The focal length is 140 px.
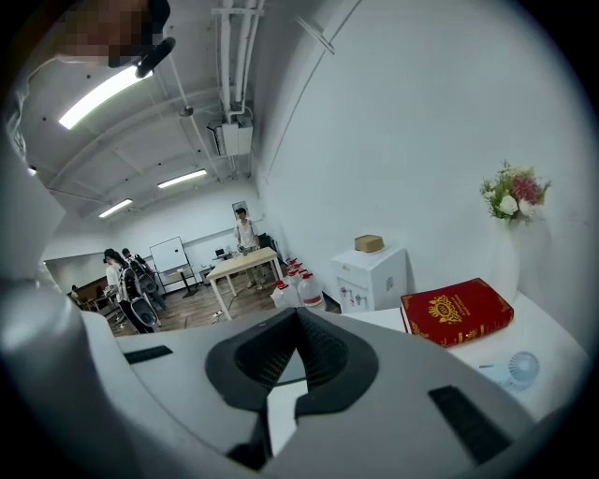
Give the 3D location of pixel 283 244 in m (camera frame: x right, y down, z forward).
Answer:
(-0.354, 0.162, 3.474)

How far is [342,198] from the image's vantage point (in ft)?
3.381

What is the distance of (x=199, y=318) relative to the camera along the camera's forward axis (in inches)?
85.93

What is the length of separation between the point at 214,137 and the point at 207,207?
2.864m

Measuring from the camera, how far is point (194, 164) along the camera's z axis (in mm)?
3154

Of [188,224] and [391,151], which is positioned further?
[188,224]

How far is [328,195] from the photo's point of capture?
1171mm

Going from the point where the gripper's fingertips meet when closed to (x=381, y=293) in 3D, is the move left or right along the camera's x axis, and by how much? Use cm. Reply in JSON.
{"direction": "right", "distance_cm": 40.4}

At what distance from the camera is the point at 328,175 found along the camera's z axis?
108.1cm

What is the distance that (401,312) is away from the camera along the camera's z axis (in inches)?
13.54

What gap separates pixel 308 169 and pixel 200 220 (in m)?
4.508

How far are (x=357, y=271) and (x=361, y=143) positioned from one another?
28.05 inches

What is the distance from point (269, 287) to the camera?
286.8 cm

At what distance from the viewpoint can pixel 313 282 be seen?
5.362 feet

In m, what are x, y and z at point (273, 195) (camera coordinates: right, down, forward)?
(-0.505, -0.902, 2.923)

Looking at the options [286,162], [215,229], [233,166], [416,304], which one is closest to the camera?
[416,304]

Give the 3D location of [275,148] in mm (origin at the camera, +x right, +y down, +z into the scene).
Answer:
(-339, -1406, 1977)

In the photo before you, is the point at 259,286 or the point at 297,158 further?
the point at 259,286

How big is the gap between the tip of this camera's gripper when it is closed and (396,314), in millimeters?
445

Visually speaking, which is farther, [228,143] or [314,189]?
[228,143]

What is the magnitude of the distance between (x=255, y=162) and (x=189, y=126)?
1895 mm

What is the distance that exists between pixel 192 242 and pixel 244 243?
2.643 metres

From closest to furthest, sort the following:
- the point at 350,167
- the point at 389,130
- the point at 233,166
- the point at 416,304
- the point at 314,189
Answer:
the point at 416,304
the point at 389,130
the point at 350,167
the point at 314,189
the point at 233,166

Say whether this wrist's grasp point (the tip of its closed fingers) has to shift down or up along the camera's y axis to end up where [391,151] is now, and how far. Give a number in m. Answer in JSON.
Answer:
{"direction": "up", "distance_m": 0.477}

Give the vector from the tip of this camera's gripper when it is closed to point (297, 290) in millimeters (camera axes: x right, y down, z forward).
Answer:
(4, 591, 1565)

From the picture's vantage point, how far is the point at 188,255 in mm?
4087

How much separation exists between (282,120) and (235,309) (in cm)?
307.2
